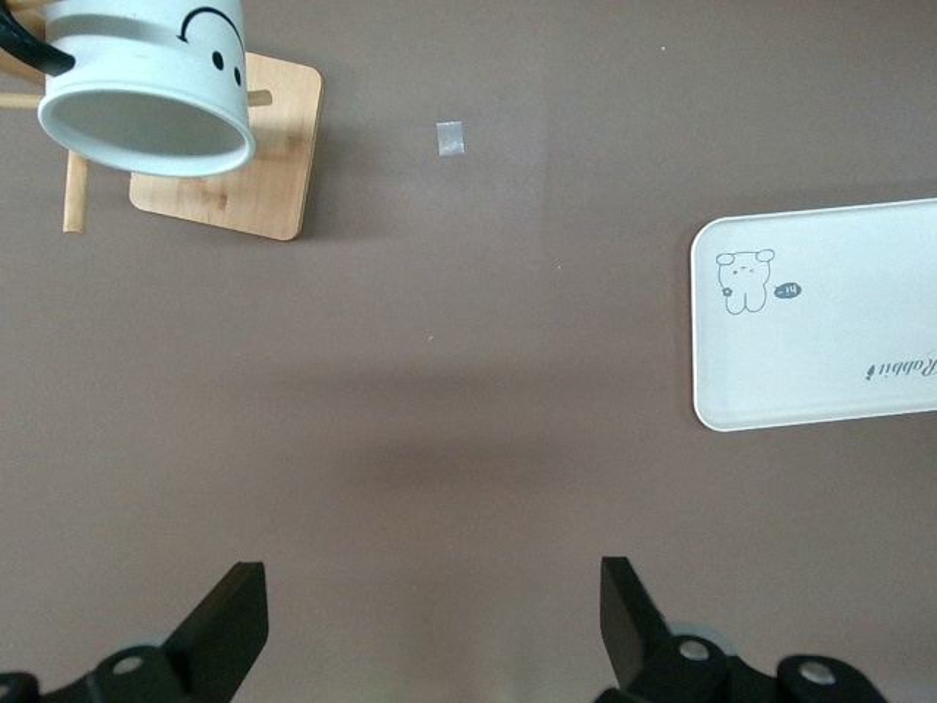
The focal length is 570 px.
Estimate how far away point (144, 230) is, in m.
0.550
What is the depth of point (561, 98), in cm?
53.6
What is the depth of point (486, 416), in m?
0.593
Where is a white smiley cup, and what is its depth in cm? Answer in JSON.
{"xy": [148, 81], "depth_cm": 25.2}
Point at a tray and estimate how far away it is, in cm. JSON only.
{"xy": [814, 303], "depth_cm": 57.7}
